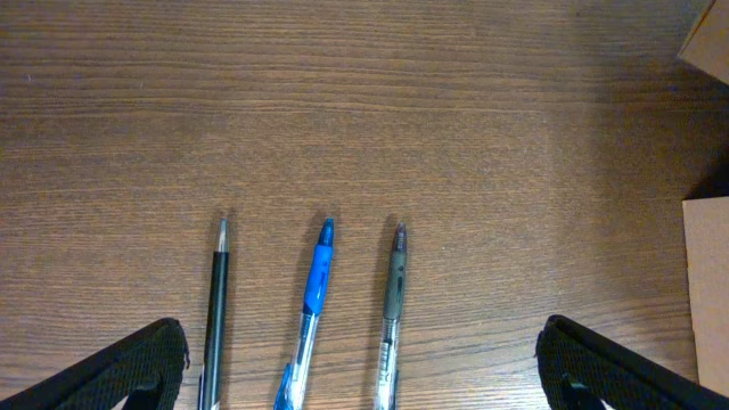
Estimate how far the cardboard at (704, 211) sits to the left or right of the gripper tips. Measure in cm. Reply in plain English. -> The lateral move that lines the hand up with the cardboard at (704, 211) is 22 centimetres right.
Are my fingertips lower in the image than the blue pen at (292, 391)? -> No.
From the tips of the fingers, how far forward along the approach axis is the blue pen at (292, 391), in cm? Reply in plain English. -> Along where the gripper points, the separation between its tips and the blue pen at (292, 391) is 8 centimetres.
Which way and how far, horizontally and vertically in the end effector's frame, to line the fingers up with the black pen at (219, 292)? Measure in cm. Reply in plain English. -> Aligning the claw with the black pen at (219, 292) in the gripper's frame takes 8 centimetres left and 7 centimetres down.
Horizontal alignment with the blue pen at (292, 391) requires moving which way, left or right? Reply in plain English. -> Relative to my fingers, the blue pen at (292, 391) is on my left.
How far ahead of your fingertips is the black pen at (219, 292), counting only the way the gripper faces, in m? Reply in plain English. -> Along where the gripper points, the separation between its tips and the black pen at (219, 292) is 0.10 metres.
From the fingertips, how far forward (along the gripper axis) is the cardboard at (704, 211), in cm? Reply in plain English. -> Ignoring sideways offset, the cardboard at (704, 211) is ahead of the fingertips along the gripper's axis by 14 centimetres.
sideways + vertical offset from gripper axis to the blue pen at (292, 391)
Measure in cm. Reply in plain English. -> To center the blue pen at (292, 391) on the tool axis, the gripper moves 4 centimetres left and 12 centimetres down.
